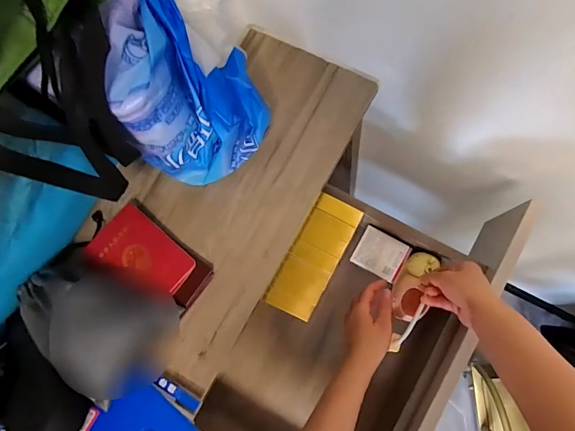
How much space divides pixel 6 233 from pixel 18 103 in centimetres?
14.7

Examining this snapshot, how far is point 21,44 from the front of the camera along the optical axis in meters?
0.34

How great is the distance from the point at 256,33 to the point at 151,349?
47.3 centimetres

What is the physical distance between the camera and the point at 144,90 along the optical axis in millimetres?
350

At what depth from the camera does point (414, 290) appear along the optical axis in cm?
49.4

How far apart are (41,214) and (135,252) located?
0.11 meters

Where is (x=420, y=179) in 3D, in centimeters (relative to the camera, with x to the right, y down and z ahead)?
(28.7, -7.5, 74.0)

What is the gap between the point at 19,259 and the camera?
45.5 centimetres

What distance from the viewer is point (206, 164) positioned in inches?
18.66

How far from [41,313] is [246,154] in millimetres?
309

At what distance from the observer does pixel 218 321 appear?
0.48m

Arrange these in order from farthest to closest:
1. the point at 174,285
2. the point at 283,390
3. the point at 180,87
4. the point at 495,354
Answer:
the point at 283,390, the point at 174,285, the point at 180,87, the point at 495,354

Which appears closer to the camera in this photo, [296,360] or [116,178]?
[116,178]

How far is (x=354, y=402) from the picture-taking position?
393 millimetres

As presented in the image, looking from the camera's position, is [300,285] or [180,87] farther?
[300,285]

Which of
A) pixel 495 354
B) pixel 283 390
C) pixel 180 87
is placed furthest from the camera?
pixel 283 390

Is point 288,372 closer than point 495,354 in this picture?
No

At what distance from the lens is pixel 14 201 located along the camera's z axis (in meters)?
0.42

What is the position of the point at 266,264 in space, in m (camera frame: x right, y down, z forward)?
(-0.026, 0.069, 0.487)

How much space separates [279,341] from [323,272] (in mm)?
163

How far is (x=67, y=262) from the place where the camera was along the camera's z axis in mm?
482

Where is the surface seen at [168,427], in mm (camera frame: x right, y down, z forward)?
(-145, 263, 431)

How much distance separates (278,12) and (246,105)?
14.0 centimetres
